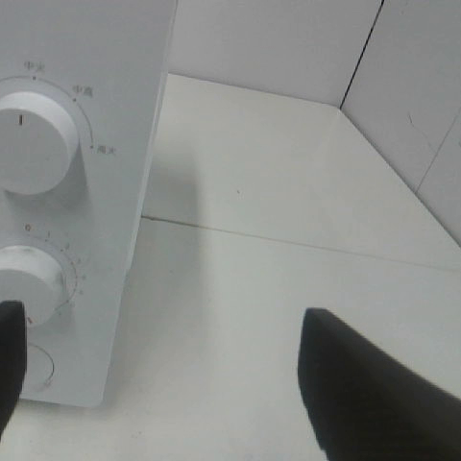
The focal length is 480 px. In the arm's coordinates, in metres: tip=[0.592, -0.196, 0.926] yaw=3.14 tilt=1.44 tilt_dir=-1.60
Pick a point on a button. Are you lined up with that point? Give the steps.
Button: at (36, 367)
Where the gripper would land if lowered vertically: below the image
Gap right in the image ≈ -0.043 m
Gap up in the image ≈ 0.096 m
Image right, in the arm's axes = (cos(yaw), sin(yaw)) = (cos(3.14), sin(3.14)) = (-1.000, 0.002)
Image up, in the arm's axes = (-sin(yaw), cos(yaw)) = (-0.002, -1.000)
Move = gap right * image right + gap up * image up = -0.043 * (-1.000, 0.002) + 0.096 * (-0.002, -1.000) = (0.043, -0.096) m
Goal = tip + move = (0.592, -0.196) + (0.043, -0.096) = (0.635, -0.292) m
Length of the move = sqrt(0.043^2 + (-0.096)^2) = 0.105 m
Lined up (within 0.02 m)? 0.105 >= 0.02, so no
